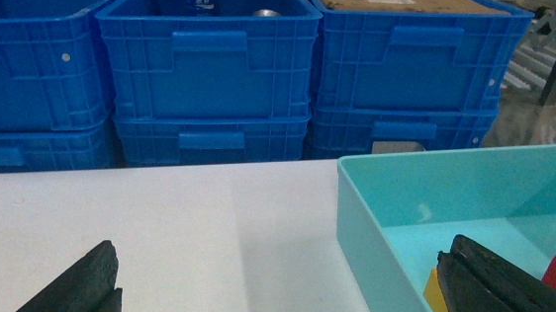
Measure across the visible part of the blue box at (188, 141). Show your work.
Actual span ≈ 29.2 cm
Opposite edges: (122, 142), (303, 140)
Span in pixels = √((303 − 122)² + (142 − 140)²) = 181 px
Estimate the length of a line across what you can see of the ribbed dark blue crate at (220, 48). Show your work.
Actual span ≈ 29.0 cm
Opposite edges: (108, 48), (312, 48)
Span in pixels = 312 − 108 = 204 px
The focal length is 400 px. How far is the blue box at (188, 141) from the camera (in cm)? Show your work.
Depth = focal length × actual span ÷ span in pixels = 400 × 29.2 ÷ 181 = 64.5 cm
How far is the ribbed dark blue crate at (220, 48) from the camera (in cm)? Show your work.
Depth = focal length × actual span ÷ span in pixels = 400 × 29.0 ÷ 204 = 56.9 cm
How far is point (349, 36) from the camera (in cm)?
60.6
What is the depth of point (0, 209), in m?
0.514
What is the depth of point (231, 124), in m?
0.626
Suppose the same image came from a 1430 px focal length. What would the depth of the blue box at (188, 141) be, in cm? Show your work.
Depth = focal length × actual span ÷ span in pixels = 1430 × 29.2 ÷ 181 = 230.7 cm
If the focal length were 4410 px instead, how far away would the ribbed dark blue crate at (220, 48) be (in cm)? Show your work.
Depth = focal length × actual span ÷ span in pixels = 4410 × 29.0 ÷ 204 = 626.9 cm
